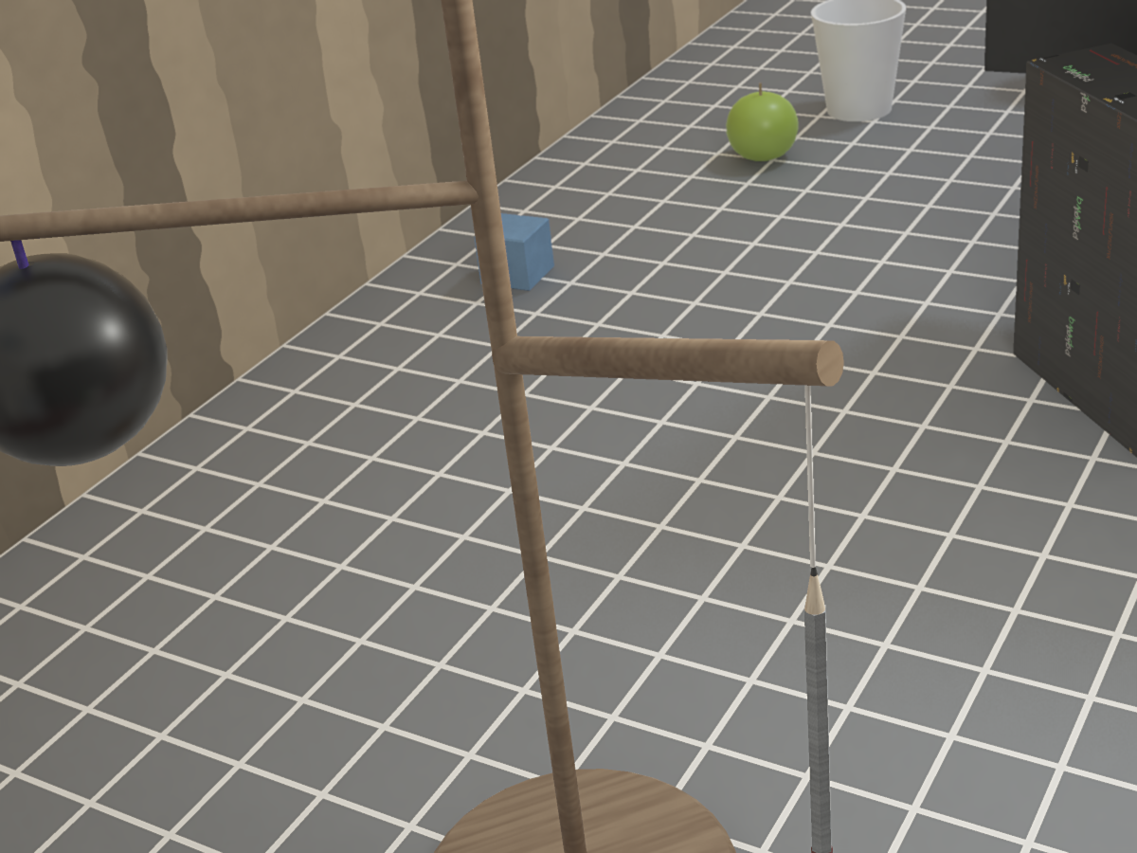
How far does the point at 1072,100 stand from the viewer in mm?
921

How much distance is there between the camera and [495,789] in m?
0.769

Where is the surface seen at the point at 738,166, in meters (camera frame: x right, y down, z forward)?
(0.144, -0.220, 1.373)

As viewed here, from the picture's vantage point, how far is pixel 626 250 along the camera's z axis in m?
1.255

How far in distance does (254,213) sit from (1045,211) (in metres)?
0.613

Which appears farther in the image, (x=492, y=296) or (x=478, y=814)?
(x=478, y=814)

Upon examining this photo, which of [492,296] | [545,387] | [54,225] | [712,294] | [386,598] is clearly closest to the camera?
[54,225]

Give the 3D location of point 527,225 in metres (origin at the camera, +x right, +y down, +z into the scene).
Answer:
(-0.031, -0.150, 1.214)

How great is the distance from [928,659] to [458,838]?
0.839 ft

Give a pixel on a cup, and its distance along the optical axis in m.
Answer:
[858,55], 1.391 m

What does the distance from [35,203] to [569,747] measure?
1.661ft

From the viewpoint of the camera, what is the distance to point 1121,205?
0.899 m

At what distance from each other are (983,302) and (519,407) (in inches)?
25.10

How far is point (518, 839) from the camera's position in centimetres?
72.0

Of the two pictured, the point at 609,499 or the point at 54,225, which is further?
the point at 609,499

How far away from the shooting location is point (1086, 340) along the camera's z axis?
969mm

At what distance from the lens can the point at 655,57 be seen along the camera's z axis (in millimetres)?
1601

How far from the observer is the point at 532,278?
1.211 metres
